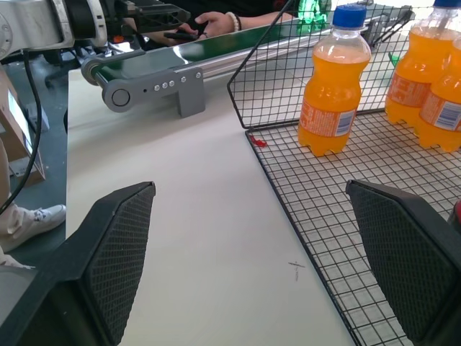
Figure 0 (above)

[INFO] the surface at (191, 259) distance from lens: 0.244 m
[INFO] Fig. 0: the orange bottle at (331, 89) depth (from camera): 0.290 m
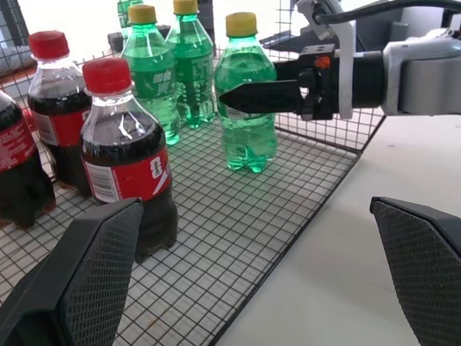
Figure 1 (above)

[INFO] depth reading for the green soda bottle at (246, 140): 0.356 m
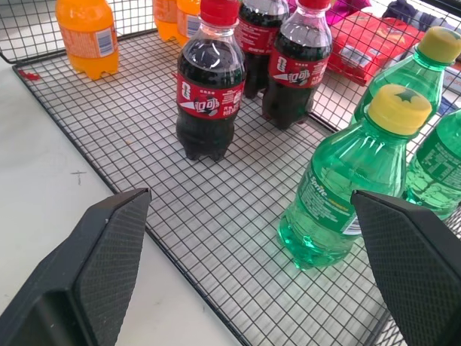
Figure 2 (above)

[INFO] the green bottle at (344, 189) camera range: 0.187 m
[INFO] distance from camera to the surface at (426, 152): 0.259 m
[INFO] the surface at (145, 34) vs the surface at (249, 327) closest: the surface at (249, 327)
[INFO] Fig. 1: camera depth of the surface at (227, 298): 0.254 m
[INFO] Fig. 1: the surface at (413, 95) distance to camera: 0.276 m
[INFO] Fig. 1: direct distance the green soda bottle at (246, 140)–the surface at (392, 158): 0.172 m
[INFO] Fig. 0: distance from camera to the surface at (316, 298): 0.214 m
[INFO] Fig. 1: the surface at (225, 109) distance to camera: 0.336 m
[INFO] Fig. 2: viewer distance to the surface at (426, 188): 0.273 m
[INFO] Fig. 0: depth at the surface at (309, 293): 0.218 m
